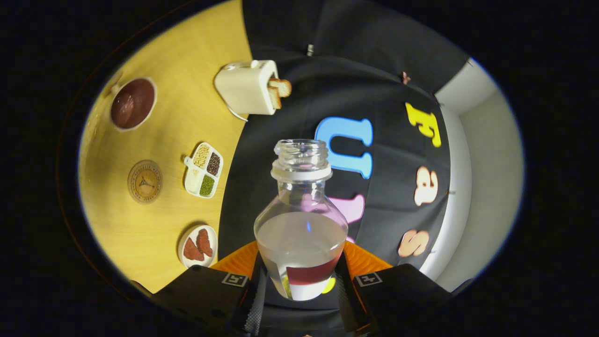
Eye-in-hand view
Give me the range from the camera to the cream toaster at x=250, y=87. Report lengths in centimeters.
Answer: 32.6 cm
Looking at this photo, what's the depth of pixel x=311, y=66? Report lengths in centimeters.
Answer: 75.7 cm
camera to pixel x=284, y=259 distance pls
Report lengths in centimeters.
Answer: 8.1 cm
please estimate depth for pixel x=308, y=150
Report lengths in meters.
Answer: 0.080 m
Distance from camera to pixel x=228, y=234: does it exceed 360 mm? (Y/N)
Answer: Y
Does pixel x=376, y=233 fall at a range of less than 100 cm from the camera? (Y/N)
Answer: Y
